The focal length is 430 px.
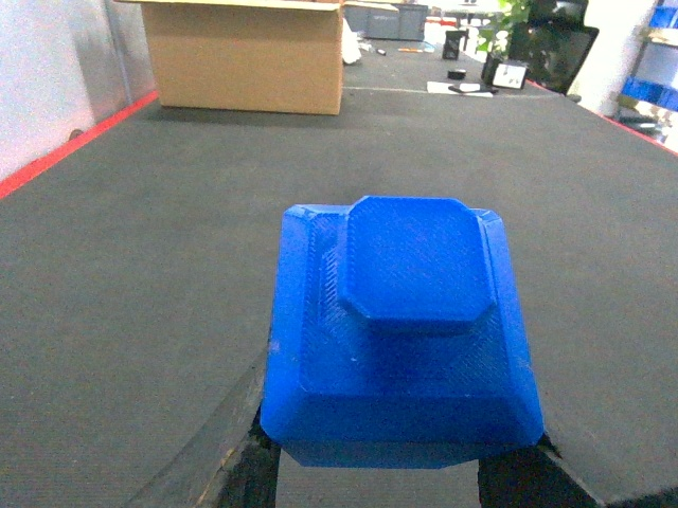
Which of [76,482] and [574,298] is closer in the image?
[76,482]

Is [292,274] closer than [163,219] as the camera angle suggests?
Yes

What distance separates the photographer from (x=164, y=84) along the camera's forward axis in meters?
1.05

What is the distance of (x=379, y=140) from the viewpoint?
94.3 centimetres

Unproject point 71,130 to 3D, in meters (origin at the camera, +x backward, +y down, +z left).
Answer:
(-0.868, -0.273, 0.560)

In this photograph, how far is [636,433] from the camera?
33.8 centimetres

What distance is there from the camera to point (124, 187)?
678 mm

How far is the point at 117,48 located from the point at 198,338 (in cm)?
98.0

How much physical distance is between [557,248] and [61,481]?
22.98 inches

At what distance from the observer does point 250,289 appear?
47.0 centimetres

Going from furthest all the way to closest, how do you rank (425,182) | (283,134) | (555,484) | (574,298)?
1. (283,134)
2. (425,182)
3. (574,298)
4. (555,484)

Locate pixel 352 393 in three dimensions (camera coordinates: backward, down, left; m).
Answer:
(-0.066, 0.020, -0.001)

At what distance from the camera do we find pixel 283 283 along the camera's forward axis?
7.1 cm

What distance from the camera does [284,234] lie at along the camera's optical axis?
0.08 metres

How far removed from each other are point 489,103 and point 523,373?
140.6 centimetres

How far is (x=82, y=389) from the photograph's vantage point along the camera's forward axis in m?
0.35

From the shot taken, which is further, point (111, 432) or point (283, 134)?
point (283, 134)

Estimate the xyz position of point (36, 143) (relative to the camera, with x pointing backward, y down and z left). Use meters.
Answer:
(-0.767, -0.218, 0.558)

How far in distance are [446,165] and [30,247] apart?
26.81 inches

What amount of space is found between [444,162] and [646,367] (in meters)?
0.55

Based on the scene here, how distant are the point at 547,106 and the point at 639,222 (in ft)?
2.63

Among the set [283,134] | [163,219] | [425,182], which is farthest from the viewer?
[283,134]

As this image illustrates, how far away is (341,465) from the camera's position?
0.303 feet
